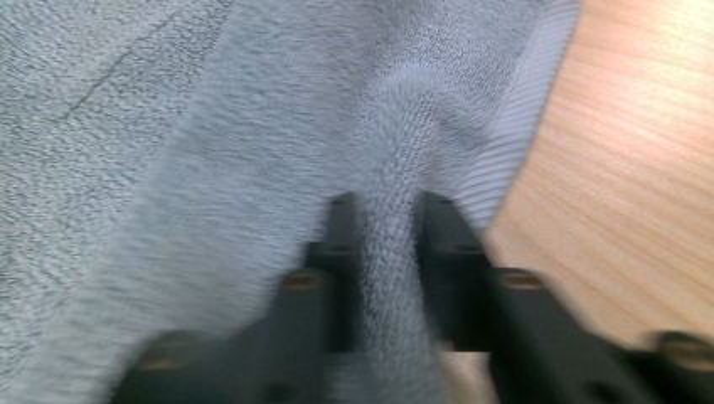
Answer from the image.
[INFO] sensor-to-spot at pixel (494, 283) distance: 0.068 m.
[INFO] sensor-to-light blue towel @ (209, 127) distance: 0.142 m.
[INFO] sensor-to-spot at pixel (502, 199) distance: 0.114 m.
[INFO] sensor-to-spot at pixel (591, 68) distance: 0.153 m.
